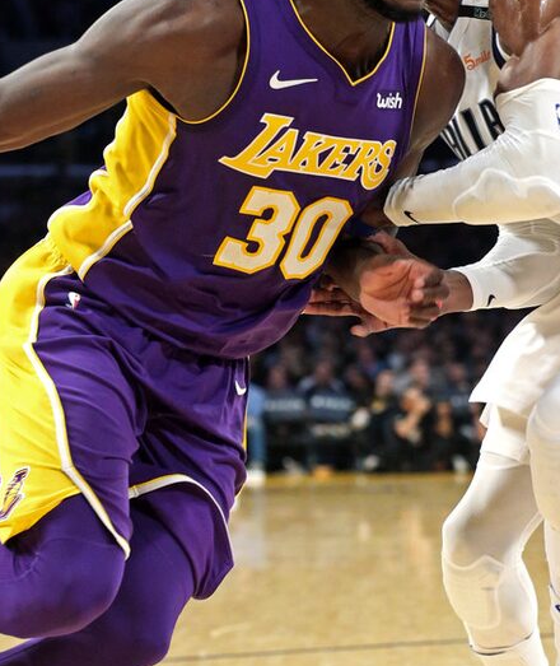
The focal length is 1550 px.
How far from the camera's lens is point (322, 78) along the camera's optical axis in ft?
9.87

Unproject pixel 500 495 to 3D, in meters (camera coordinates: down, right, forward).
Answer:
(0.36, 0.49, 3.47)

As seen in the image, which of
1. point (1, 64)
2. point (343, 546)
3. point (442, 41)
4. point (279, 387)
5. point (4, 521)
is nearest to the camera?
point (4, 521)

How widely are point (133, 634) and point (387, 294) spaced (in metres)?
0.88

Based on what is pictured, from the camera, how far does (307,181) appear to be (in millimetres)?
3037

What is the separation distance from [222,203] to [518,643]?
1.27 meters

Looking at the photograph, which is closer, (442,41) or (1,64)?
(442,41)

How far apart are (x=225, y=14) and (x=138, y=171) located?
35 cm

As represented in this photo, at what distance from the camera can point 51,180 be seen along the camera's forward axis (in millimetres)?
21165

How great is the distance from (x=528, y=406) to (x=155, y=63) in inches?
46.2

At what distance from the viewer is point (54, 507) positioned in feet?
9.05

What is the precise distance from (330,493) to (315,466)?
2.75 m

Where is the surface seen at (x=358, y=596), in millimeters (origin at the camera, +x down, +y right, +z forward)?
(1226, 363, 7233)

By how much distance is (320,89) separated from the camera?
301cm

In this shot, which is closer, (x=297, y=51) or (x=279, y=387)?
(x=297, y=51)

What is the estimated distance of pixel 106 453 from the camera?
111 inches

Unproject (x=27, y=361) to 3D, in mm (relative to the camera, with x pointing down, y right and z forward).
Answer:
(53, -483, 2948)

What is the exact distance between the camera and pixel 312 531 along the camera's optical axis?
34.5ft

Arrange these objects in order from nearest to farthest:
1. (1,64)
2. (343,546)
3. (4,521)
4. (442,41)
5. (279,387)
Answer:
1. (4,521)
2. (442,41)
3. (343,546)
4. (279,387)
5. (1,64)

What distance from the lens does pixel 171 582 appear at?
2.91 meters

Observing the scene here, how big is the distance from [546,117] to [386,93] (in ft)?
1.09

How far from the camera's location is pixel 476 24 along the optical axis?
133 inches

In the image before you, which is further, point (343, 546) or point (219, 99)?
point (343, 546)
